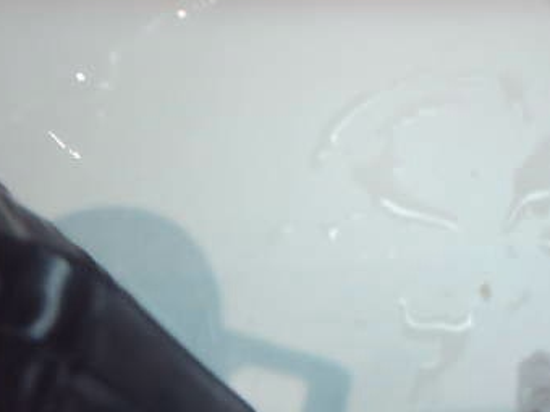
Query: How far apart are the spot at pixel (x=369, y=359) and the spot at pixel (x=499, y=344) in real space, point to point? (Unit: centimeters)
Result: 2.5 centimeters
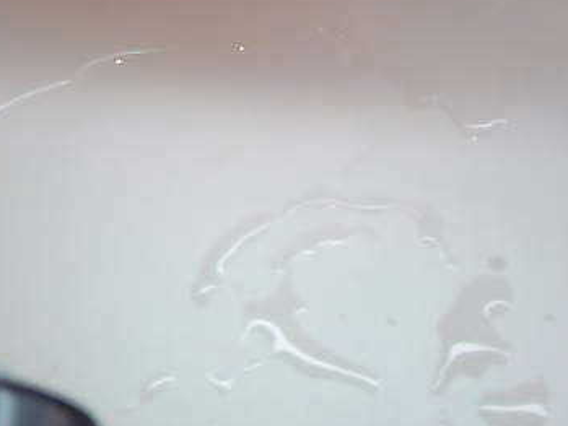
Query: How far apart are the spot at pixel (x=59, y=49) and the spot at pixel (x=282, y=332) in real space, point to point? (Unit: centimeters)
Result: 11.1 centimeters
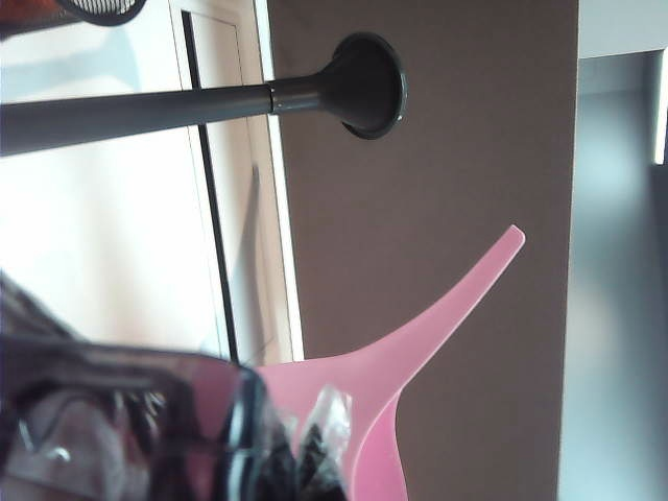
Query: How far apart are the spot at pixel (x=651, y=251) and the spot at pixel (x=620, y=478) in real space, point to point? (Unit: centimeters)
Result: 200.8 centimeters
